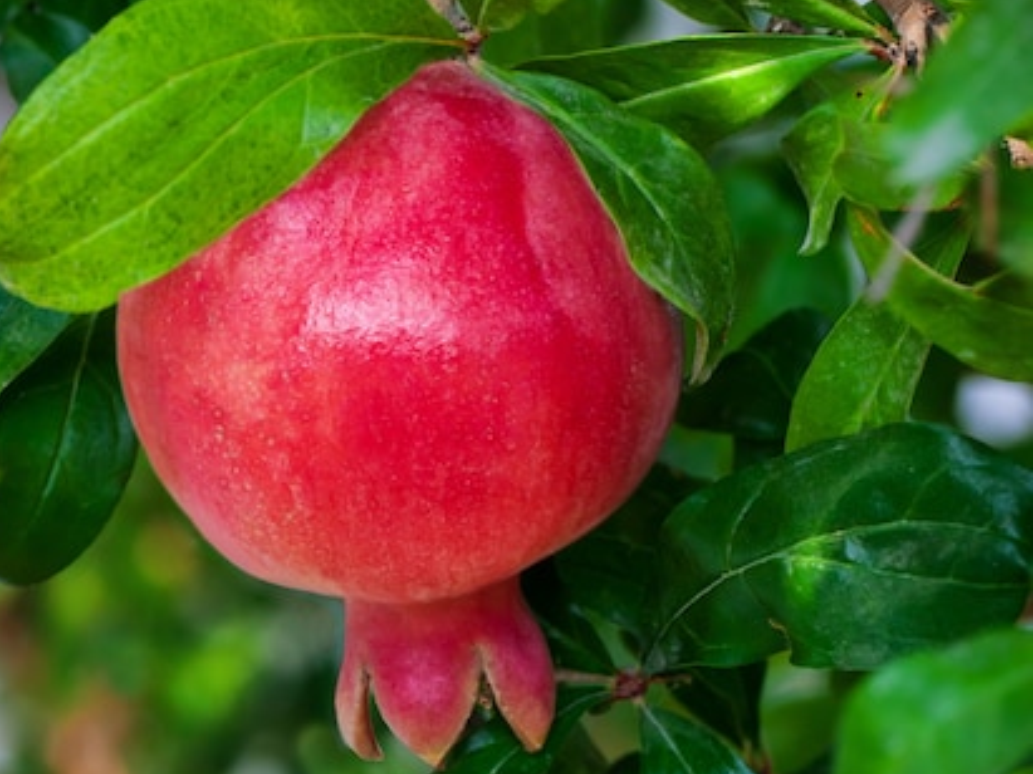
Operator: What distance separates the spot at pixel (941, 466) from the camera?
(A) 17.7 inches
(B) 6.3 inches
(C) 8.9 inches
(D) 12.6 inches
Robot: A
Operator: Which one is deeper in the image, the spot at pixel (916, 765) or the spot at pixel (576, 74)?
(A) the spot at pixel (576, 74)
(B) the spot at pixel (916, 765)
Robot: A
Operator: i need the depth for the green leaf at (187, 121)
(A) 32.1 inches
(B) 16.6 inches
(C) 62.0 inches
Robot: B
Operator: what depth is the red ripe pomegranate at (410, 393) at
(A) 131.6 inches
(B) 16.9 inches
(C) 66.4 inches
(D) 33.5 inches
Robot: B
Operator: what depth is the spot at pixel (911, 438) at
(A) 17.7 inches
(B) 8.2 inches
Robot: A
